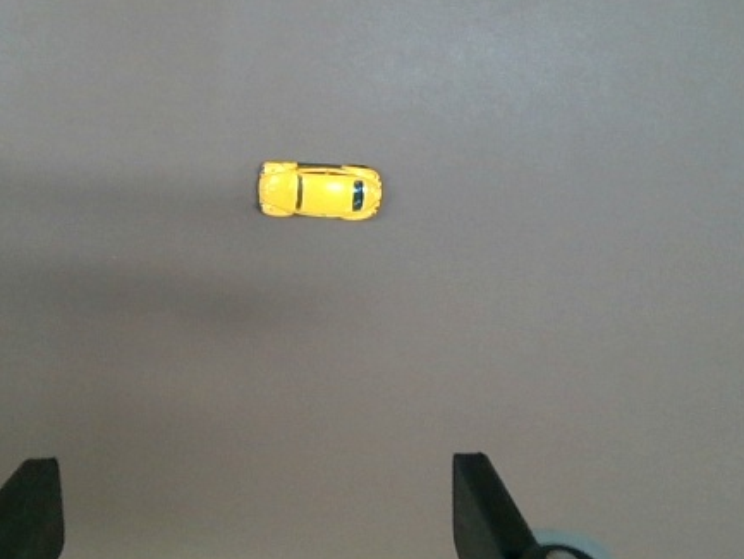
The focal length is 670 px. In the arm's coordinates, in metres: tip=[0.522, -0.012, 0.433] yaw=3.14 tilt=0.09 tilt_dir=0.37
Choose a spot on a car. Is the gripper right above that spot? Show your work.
Car: at (320, 190)
Going straight down, the gripper lands at: (328, 219)
Offset right in the image ≈ -0.007 m
Offset up in the image ≈ 0.026 m
Image right, in the arm's axes = (cos(yaw), sin(yaw)) = (cos(3.14), sin(3.14)) = (-1.000, 0.002)
Image up, in the arm's axes = (-sin(yaw), cos(yaw)) = (-0.002, -1.000)
Move = offset right × image right + offset up × image up = -0.007 × (-1.000, 0.002) + 0.026 × (-0.002, -1.000) = (0.007, -0.026) m
Goal = tip + move = (0.522, -0.012) + (0.007, -0.026) = (0.529, -0.038) m
Distance to move = √(0.007² + (-0.026)²) = 0.027 m
Lined up (within 0.02 m)? 0.027 ≥ 0.02, so no
